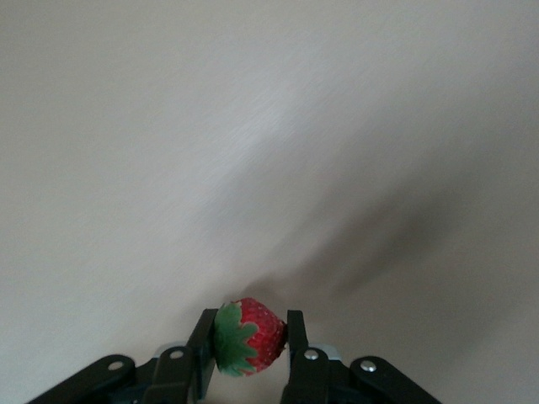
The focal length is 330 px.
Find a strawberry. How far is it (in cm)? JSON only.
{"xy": [249, 338], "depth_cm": 13.5}
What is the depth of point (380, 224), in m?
0.166
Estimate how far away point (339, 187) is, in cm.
16.6
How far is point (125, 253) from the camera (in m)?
0.182
